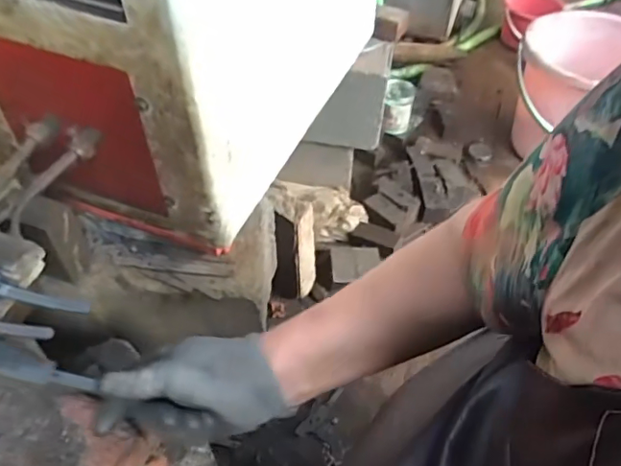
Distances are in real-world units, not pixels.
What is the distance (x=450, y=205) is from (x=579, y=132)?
0.982 meters

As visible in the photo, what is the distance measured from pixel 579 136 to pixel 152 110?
400 mm

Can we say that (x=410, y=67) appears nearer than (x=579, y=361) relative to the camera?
No

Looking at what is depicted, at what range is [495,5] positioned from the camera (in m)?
1.881

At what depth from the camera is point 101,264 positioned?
715 millimetres

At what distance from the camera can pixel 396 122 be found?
1.375m

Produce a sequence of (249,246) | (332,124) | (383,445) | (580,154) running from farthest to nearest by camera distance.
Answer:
(332,124)
(249,246)
(383,445)
(580,154)

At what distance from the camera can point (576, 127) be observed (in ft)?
0.878

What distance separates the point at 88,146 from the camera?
589mm

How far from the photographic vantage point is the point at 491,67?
5.351ft

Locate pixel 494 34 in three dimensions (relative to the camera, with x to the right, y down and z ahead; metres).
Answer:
(0.626, -0.671, 1.830)

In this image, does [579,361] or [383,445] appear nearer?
[579,361]

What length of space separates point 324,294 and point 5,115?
0.665 meters

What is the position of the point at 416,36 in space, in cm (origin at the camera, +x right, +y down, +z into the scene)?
(32.8, -60.6, 168.0)

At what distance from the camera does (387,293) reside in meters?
0.427

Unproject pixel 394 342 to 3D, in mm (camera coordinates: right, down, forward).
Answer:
(68, 88, 433)

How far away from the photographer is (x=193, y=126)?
20.94 inches

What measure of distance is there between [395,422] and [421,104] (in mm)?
1136

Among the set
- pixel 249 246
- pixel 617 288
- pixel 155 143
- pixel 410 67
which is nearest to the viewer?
pixel 617 288

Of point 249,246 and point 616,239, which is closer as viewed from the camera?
point 616,239

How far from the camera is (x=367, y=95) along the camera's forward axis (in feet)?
3.362

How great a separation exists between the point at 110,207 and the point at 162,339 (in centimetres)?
21.3

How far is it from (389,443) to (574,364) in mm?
268
